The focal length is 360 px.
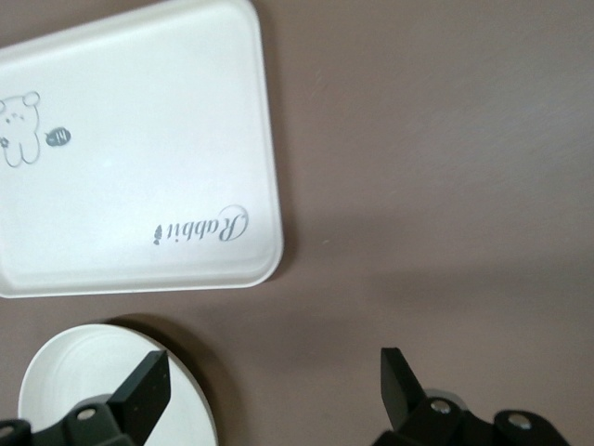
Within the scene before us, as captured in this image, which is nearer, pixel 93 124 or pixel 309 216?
pixel 309 216

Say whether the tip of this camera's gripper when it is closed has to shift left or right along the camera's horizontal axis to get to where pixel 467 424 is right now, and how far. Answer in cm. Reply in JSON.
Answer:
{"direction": "right", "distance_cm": 5.8}

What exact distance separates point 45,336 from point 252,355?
0.210 metres

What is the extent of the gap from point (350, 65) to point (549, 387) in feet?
0.837

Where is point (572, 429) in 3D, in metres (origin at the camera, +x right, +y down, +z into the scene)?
(0.179, 0.134, 0.234)

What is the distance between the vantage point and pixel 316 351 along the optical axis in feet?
0.889

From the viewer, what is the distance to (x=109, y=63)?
0.959 feet

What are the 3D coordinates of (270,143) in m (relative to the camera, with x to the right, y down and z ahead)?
(-0.021, -0.059, 0.264)

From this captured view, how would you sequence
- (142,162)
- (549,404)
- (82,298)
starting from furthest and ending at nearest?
1. (82,298)
2. (142,162)
3. (549,404)

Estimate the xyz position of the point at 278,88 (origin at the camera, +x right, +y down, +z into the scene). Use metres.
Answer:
(-0.015, -0.100, 0.263)

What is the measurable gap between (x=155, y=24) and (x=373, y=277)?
0.257 m

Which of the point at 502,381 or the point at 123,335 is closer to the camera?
the point at 502,381

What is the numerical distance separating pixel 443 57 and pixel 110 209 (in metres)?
0.281

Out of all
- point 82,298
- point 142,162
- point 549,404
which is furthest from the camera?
point 82,298

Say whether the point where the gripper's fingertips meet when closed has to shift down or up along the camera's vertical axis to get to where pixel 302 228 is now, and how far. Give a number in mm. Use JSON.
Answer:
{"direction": "up", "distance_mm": 57}

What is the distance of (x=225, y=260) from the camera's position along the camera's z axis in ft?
0.918

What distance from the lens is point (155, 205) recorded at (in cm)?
29.1

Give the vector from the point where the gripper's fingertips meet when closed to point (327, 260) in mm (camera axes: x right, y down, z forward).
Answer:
(31, -33, 100)

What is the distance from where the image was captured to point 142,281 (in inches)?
11.75

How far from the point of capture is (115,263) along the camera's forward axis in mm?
304

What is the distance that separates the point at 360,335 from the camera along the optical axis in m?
0.262

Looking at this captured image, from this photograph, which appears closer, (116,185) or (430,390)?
(430,390)

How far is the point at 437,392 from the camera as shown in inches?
9.95

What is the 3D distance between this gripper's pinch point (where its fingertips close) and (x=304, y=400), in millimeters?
137

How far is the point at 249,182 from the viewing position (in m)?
0.270

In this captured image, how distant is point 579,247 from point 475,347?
0.091 meters

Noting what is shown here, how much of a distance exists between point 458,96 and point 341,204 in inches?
4.15
